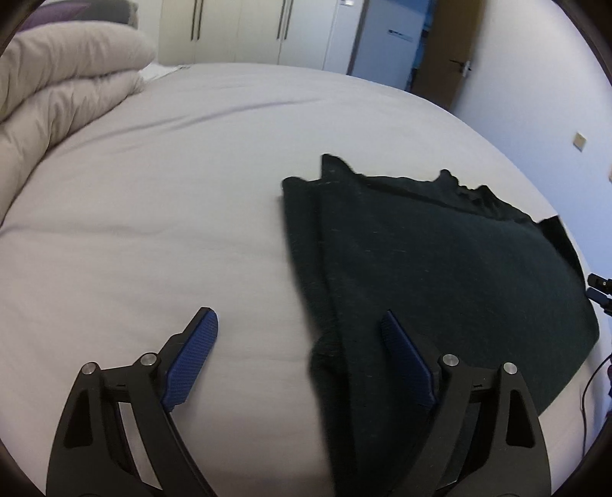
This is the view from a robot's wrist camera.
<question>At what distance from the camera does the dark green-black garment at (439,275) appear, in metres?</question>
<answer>approximately 0.160 metres</answer>
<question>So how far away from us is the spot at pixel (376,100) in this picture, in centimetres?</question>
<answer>approximately 60.6 centimetres</answer>
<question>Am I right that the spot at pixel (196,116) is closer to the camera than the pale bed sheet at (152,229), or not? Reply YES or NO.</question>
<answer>NO</answer>
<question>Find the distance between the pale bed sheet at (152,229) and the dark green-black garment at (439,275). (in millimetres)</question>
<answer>approximately 229 millimetres</answer>
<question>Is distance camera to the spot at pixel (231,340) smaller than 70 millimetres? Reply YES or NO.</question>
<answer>NO</answer>
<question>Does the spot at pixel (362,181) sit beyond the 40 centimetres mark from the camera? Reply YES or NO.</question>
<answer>NO</answer>
